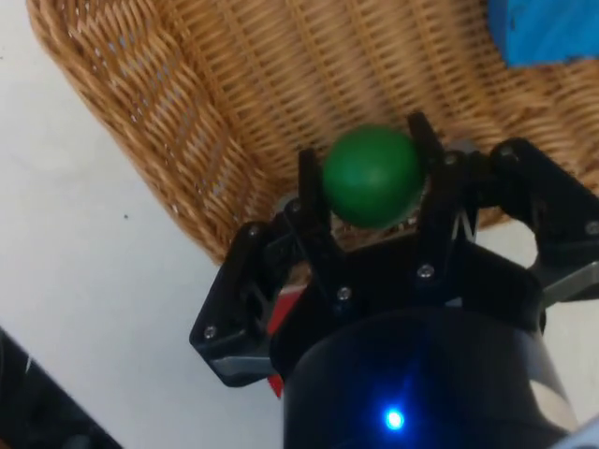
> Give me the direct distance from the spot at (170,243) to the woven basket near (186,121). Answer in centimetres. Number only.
11.4
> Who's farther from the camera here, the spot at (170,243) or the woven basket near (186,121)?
spot at (170,243)
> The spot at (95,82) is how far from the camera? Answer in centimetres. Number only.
25.0
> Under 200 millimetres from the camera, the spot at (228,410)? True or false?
False.
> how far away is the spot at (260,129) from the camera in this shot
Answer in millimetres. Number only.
305
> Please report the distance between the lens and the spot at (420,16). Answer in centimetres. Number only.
26.3
